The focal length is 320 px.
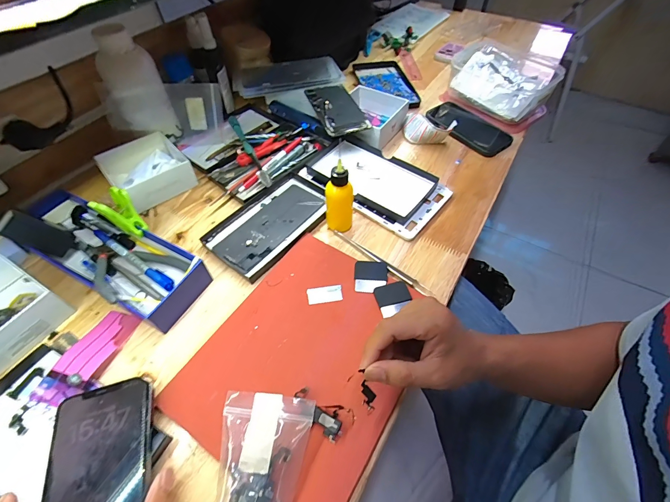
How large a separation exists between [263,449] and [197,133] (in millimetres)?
478

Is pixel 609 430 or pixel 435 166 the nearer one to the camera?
pixel 609 430

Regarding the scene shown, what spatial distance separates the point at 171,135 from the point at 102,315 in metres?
0.292

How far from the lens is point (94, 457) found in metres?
0.264

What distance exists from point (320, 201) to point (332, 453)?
31.2 cm

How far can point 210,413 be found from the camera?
0.300m

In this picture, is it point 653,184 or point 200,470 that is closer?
point 200,470

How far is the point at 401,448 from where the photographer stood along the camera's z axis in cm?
86.0

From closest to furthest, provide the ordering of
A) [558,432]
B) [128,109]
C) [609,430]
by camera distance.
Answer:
1. [609,430]
2. [558,432]
3. [128,109]

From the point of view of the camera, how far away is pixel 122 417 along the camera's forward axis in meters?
0.280

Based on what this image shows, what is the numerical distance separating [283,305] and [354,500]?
192mm

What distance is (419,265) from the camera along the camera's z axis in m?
0.410

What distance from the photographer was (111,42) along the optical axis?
0.411 m

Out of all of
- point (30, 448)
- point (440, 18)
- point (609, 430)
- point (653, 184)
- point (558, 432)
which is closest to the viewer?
point (609, 430)

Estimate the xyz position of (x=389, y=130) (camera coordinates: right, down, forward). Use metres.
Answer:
(0.091, -0.202, 0.539)

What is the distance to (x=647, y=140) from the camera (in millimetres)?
1356

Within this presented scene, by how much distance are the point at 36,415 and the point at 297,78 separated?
0.578 meters

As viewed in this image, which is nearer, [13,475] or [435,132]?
[13,475]

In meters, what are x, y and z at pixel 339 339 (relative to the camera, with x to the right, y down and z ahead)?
(0.005, 0.094, 0.344)

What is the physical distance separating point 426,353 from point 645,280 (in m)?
1.807

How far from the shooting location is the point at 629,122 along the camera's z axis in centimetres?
137.3

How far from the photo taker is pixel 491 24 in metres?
0.780

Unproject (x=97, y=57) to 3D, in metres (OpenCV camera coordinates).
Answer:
(-0.316, -0.258, 0.429)
